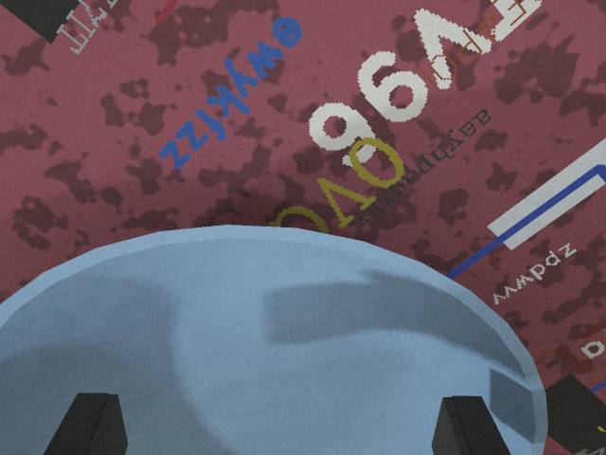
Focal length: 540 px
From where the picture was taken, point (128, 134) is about 12.1 centimetres away.
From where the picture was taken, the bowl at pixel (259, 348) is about 15.2 centimetres away.
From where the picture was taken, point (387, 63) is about 11.3 centimetres away.
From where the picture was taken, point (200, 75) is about 11.4 centimetres away.
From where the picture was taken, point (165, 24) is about 10.8 centimetres away.
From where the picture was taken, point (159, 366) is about 15.5 centimetres away.
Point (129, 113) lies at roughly 11.8 centimetres from the camera.
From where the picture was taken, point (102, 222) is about 13.4 centimetres away.
